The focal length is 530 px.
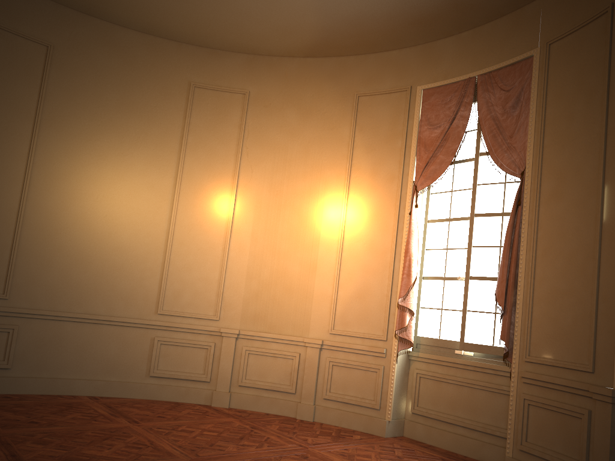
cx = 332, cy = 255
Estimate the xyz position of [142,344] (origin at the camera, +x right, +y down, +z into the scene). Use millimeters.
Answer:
(-2171, 1022, 6104)

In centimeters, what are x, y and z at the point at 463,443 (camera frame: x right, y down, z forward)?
(125, 178, 503)

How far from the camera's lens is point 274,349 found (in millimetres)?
6120

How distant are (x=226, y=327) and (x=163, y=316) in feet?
2.40

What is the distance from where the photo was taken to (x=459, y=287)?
539 cm

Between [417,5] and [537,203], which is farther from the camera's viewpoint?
[417,5]

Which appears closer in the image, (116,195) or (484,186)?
(484,186)

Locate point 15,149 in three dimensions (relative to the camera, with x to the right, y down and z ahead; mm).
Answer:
(-3343, -1112, 5620)

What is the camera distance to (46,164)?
580cm

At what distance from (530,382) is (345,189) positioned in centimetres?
292

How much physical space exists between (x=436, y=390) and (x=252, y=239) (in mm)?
2698

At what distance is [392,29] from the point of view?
570 cm

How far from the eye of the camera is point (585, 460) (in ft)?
12.2

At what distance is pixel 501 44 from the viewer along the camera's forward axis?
17.1ft

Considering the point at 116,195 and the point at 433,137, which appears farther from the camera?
the point at 116,195

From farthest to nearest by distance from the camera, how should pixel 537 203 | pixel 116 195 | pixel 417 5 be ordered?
1. pixel 116 195
2. pixel 417 5
3. pixel 537 203

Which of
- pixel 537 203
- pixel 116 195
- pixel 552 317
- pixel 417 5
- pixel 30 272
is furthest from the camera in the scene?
pixel 116 195

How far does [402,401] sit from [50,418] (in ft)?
11.1

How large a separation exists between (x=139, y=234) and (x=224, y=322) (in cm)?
142

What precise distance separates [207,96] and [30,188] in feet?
7.35

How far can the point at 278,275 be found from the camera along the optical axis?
623 centimetres

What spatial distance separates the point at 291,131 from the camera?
21.1 feet

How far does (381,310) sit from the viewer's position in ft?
18.7
